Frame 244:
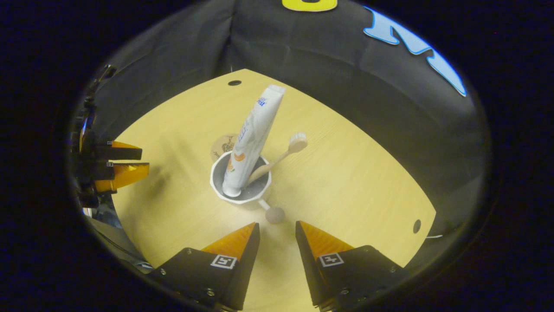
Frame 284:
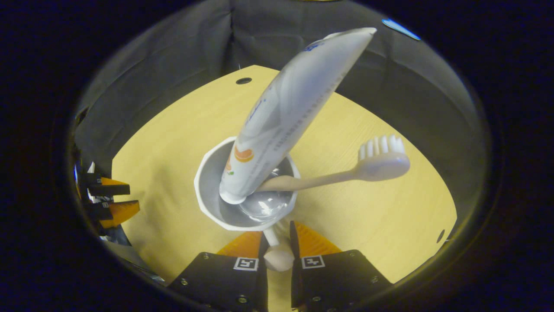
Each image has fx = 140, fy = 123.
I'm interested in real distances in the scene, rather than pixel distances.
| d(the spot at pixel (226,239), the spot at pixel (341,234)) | 6.7 inches. |
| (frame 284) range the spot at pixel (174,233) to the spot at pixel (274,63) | 29.0 inches. |
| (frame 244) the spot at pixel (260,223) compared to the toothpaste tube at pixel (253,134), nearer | The toothpaste tube at pixel (253,134). |
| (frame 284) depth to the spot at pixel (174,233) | 6.5 inches. |
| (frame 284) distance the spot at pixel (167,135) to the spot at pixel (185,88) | 26.7 inches. |
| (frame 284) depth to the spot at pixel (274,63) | 19.1 inches. |
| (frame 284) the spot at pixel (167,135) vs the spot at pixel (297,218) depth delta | 4.0 inches. |
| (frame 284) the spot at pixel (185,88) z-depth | 25.8 inches. |
